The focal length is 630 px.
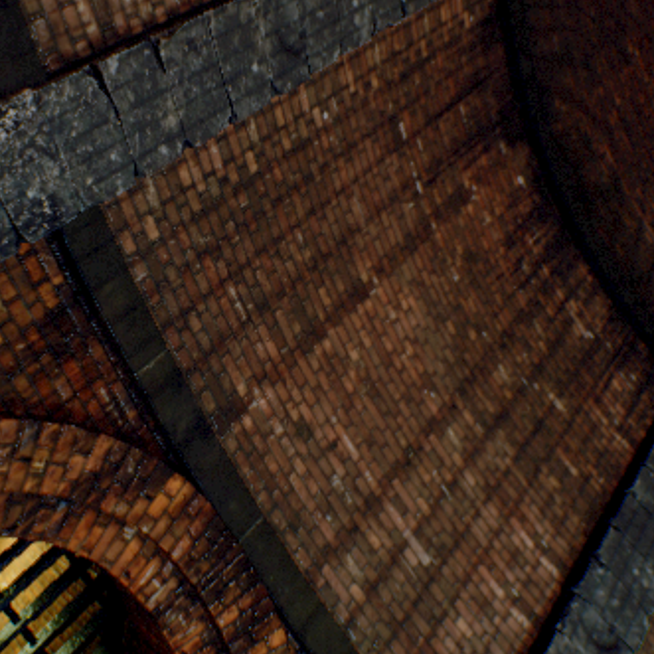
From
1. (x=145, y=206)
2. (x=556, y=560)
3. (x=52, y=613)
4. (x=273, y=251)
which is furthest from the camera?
(x=52, y=613)

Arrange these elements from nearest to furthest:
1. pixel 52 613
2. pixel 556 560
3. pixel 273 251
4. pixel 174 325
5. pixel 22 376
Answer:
1. pixel 22 376
2. pixel 174 325
3. pixel 273 251
4. pixel 556 560
5. pixel 52 613

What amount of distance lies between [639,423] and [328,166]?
14.7 feet

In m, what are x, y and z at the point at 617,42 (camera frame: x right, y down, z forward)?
(3.27, -3.31, 7.66)

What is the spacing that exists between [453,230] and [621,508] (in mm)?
2936

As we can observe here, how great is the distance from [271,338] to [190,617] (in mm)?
1891

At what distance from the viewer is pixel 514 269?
6604 mm

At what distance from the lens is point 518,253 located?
21.9ft

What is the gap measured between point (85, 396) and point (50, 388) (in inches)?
9.2

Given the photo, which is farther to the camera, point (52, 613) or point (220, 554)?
point (52, 613)

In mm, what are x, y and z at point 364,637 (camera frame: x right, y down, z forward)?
(226, 2246, 4946)

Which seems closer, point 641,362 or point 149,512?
point 149,512

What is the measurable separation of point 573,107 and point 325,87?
393 cm

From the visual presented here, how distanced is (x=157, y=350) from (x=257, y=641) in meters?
2.04

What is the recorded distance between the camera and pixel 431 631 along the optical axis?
5.28 m

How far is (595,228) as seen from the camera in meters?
7.56

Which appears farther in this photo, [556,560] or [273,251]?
[556,560]

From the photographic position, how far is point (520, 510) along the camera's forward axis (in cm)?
606

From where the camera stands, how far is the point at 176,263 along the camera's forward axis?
389cm

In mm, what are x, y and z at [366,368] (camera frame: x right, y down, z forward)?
(279, 311, 5241)

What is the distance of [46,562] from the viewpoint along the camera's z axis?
612 centimetres

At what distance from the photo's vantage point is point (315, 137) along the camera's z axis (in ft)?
15.2

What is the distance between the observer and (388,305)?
17.8 feet
